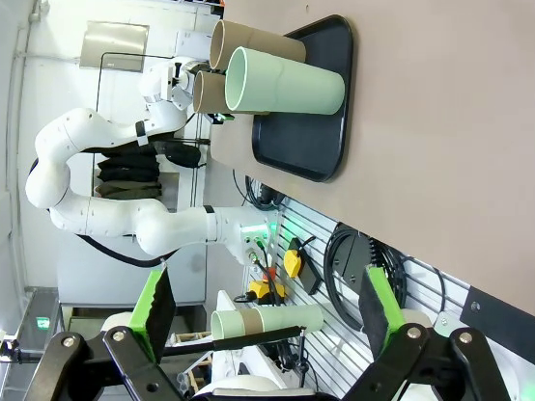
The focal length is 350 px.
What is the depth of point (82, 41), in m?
3.741
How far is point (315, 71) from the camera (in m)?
0.474
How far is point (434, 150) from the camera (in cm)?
34.3
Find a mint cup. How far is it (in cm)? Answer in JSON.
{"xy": [266, 82], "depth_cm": 43.4}
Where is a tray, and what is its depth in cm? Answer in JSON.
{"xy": [301, 145], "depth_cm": 61.0}
